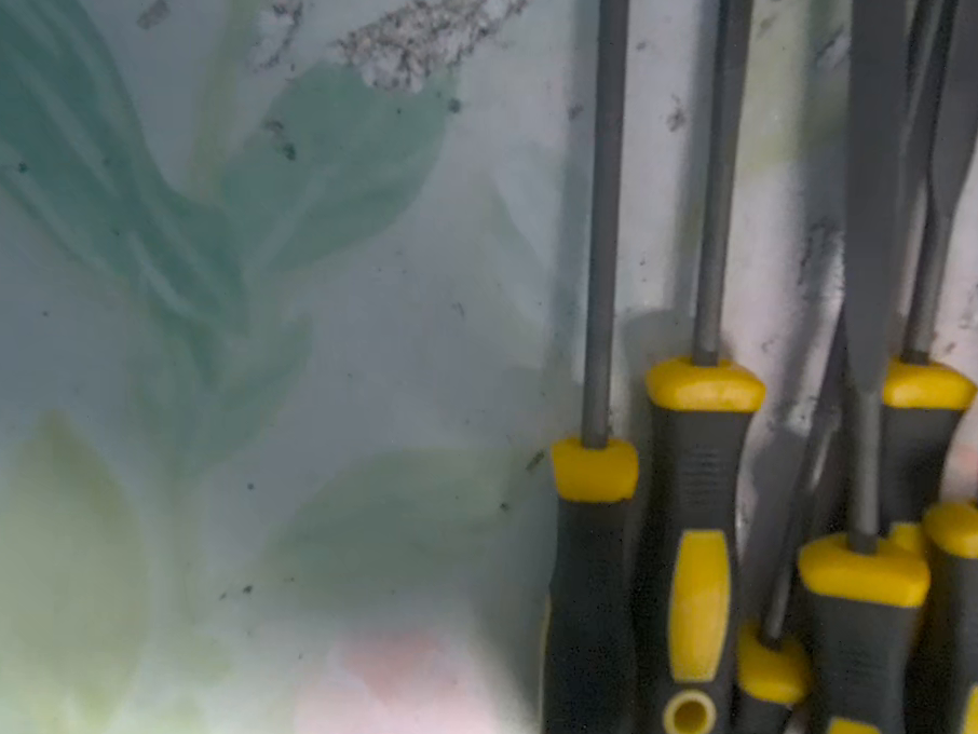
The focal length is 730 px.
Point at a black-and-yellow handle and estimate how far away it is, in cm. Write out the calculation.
Location: (704, 397)
Endpoints: (639, 559), (735, 568)
Span in the image = √((735 − 639)² + (568 − 559)²) = 96 px
Real span ≈ 1.4 cm
Depth = focal length × real span ÷ span in the image = 730 × 1.4 ÷ 96 = 10.6 cm
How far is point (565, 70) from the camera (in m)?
0.101
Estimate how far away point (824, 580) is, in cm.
10.4
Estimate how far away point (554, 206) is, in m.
0.105
